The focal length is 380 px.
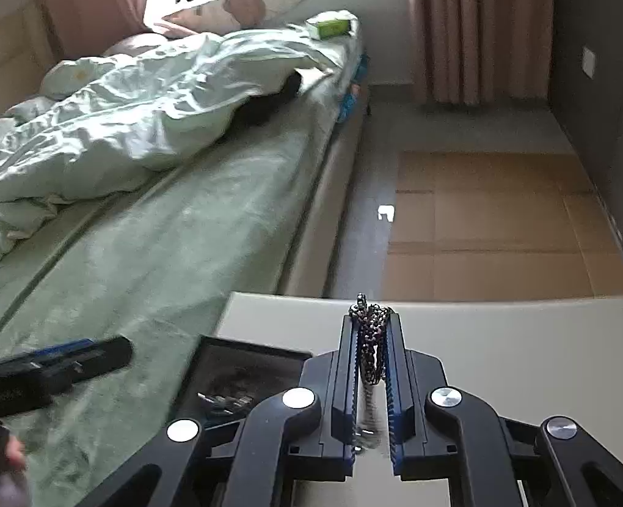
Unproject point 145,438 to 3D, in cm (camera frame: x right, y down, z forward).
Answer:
(-17.0, 18.1, 31.4)

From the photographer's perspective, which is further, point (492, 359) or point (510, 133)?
point (510, 133)

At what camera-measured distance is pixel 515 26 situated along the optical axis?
3.703 ft

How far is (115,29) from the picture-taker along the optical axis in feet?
4.958

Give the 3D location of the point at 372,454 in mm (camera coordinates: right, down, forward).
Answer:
(43, 160, 266)

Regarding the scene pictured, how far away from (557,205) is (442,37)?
2.641 feet

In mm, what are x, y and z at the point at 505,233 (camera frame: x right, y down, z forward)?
(544, -51, 957)

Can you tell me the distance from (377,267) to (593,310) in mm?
714

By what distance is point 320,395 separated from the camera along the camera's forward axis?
8.9 centimetres

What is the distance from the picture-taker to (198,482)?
0.063 metres

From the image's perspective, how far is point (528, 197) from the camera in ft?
3.380

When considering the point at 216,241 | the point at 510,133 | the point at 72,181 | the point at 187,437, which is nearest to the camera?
the point at 187,437

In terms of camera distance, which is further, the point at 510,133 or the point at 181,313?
the point at 510,133

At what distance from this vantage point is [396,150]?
4.477 feet

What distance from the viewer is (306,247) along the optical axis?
72.1cm

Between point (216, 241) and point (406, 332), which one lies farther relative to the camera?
point (216, 241)

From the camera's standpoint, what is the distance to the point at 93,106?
96.1cm

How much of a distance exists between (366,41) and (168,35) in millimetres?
957

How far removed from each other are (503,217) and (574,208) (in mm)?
251

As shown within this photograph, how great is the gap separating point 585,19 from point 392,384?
4.569 ft

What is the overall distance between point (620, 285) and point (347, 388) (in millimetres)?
1009

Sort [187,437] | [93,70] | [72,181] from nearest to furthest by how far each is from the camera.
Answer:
[187,437] < [72,181] < [93,70]

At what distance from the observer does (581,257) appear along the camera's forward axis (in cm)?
82.4
